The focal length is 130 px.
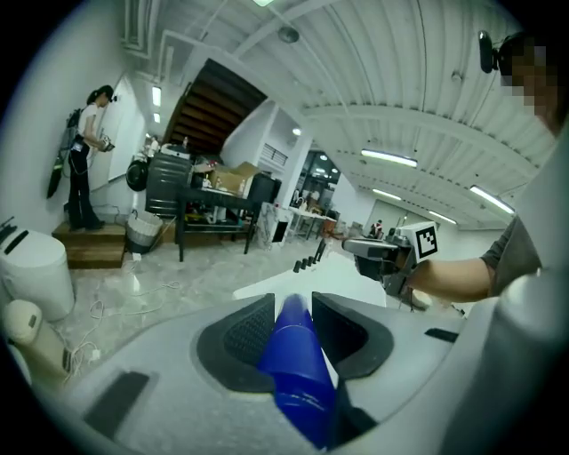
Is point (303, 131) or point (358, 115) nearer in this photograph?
point (358, 115)

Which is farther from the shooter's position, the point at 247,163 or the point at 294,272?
the point at 247,163

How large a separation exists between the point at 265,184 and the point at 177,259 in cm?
202.8

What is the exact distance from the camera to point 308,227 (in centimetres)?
384.7

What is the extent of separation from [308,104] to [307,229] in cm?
326.1

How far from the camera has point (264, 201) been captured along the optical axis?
281.7 cm

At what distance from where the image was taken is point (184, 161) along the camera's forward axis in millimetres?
1377

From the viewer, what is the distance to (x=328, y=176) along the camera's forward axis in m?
5.039

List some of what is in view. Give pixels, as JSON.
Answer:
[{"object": "bottle", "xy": [298, 360]}]

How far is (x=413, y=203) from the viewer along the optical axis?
433.4 cm

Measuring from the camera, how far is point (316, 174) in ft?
17.329

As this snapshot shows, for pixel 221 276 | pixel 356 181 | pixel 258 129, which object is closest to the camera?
pixel 221 276

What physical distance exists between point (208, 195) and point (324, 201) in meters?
4.798

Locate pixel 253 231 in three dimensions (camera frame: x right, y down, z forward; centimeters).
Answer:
(-69.3, 8.7, 261.8)

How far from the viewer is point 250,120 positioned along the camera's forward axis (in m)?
2.454

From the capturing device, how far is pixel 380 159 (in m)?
2.926

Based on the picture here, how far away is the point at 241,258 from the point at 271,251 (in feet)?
2.137

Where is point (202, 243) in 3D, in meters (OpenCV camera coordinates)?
(-1.312, 0.242, 1.833)
